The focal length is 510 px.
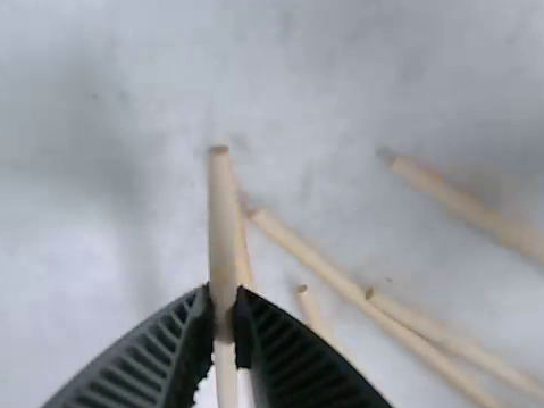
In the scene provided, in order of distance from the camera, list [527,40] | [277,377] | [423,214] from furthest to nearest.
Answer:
[423,214] → [527,40] → [277,377]

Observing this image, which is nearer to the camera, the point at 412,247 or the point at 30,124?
the point at 30,124

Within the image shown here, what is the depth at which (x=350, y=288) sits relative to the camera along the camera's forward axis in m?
0.169

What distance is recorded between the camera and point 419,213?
15.9 centimetres

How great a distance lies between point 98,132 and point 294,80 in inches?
2.25

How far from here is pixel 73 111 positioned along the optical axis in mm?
141

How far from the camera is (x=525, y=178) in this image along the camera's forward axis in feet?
0.511

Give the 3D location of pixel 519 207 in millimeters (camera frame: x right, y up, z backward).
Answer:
(75, -1, -160)

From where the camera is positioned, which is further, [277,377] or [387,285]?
[387,285]

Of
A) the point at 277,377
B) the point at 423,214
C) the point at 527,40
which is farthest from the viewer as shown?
the point at 423,214

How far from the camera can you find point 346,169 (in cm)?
15.2

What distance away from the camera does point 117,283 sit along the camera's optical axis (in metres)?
0.165

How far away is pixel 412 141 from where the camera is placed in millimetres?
149

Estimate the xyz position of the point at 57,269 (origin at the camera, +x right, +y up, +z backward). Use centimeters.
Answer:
(-6.9, -2.1, -16.2)

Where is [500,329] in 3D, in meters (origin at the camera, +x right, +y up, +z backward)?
(0.077, -0.042, -0.178)

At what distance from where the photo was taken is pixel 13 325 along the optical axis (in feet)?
0.557

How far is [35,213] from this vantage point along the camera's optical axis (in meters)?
0.153

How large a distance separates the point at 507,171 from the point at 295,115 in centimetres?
6.5

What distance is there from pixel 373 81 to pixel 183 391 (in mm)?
93

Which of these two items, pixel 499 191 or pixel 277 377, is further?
pixel 499 191

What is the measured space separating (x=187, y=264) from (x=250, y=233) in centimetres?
2.3

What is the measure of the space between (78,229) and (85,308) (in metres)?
0.030

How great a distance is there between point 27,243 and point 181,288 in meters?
0.050
